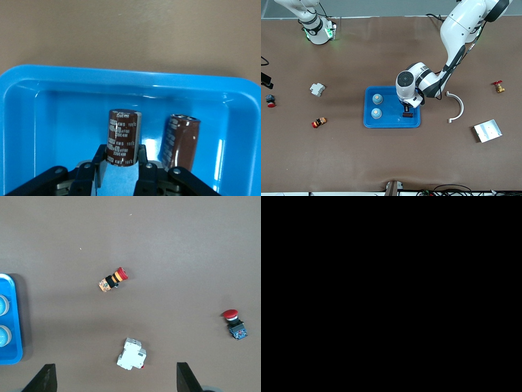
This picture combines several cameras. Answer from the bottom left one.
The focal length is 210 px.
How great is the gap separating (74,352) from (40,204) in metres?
0.43

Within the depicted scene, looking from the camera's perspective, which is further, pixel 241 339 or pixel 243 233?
pixel 241 339

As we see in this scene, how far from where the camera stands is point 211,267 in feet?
1.84

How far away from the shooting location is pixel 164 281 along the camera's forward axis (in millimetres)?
572

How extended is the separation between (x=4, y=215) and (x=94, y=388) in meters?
0.56

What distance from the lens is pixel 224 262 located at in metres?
0.56

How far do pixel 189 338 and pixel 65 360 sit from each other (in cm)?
37.2

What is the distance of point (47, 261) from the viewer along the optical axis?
577 mm

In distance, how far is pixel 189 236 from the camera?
21.74 inches

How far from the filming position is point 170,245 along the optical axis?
0.56 metres

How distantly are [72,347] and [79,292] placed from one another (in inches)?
6.57

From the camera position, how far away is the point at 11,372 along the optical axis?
0.63 meters

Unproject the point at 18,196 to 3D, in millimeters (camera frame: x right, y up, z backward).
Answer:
(-308, 270, -557)

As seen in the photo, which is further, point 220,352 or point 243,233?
point 220,352

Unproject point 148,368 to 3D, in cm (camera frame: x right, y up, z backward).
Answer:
(5.2, -22.0, -60.7)

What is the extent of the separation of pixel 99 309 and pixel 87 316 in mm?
41

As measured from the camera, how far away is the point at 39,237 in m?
0.57

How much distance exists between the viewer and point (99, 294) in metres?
0.58

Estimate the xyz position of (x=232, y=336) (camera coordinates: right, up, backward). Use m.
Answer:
(0.287, -0.118, -0.574)

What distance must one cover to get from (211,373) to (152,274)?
341mm
